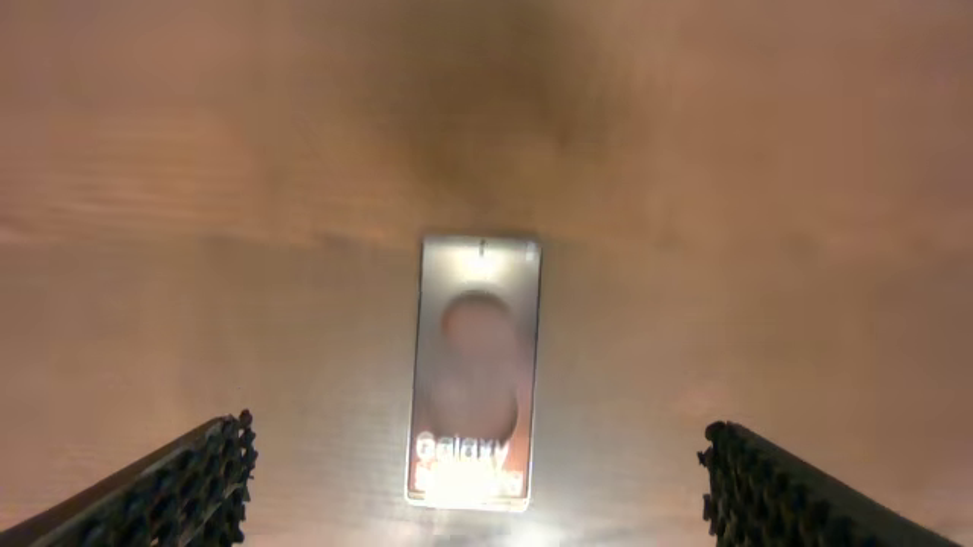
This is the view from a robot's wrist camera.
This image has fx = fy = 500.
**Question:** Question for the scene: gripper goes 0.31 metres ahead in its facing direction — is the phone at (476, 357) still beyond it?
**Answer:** no

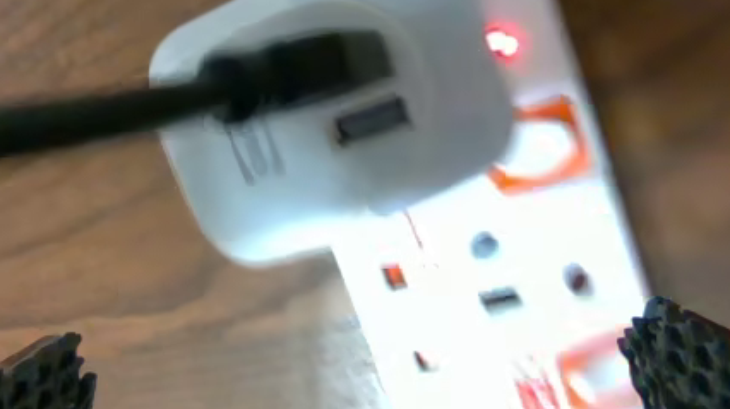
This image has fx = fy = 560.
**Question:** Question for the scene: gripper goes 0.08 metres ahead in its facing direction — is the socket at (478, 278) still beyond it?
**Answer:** no

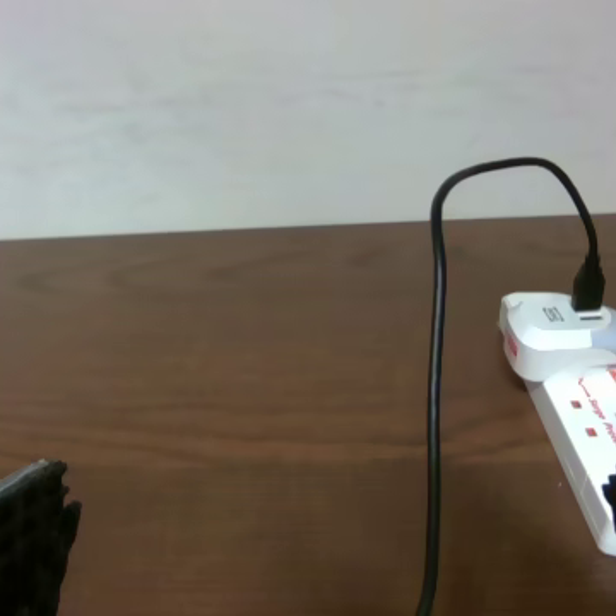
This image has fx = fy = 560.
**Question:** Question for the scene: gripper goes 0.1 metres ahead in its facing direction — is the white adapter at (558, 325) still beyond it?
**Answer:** yes

